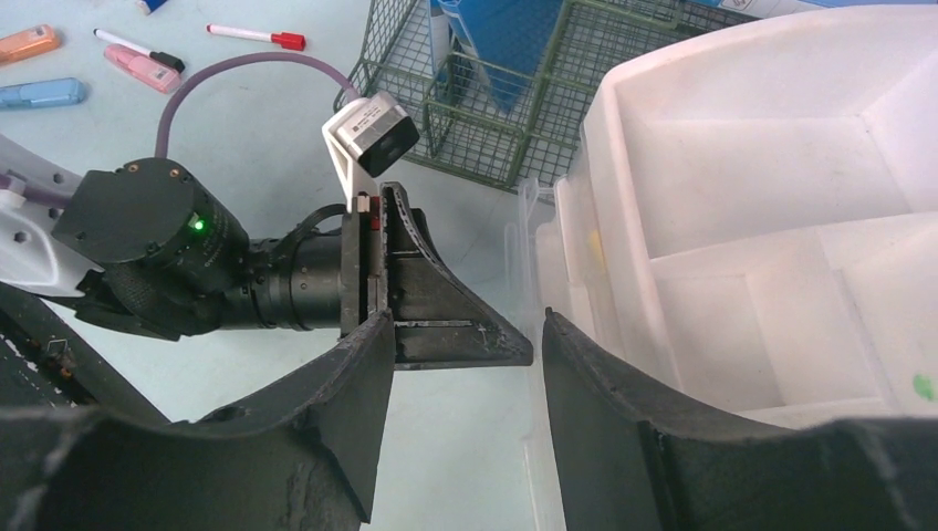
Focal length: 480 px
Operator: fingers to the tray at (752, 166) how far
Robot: 17.7 cm.
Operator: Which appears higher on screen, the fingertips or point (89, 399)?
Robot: The fingertips.
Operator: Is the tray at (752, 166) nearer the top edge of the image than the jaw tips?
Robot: Yes.
